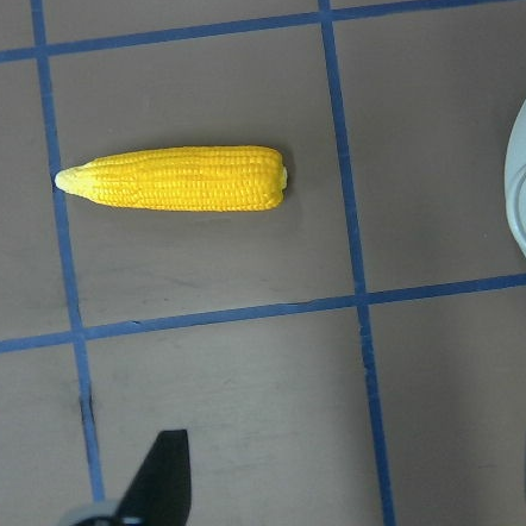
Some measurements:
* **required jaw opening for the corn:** 0.05 meters
